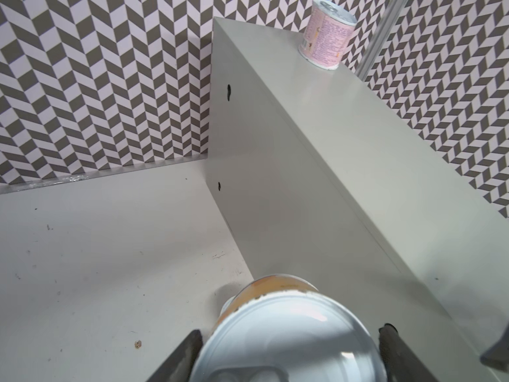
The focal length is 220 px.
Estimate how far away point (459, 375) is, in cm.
17.5
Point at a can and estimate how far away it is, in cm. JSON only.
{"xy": [330, 28], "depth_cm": 32.5}
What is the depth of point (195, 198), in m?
0.56
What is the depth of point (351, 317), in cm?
8.6
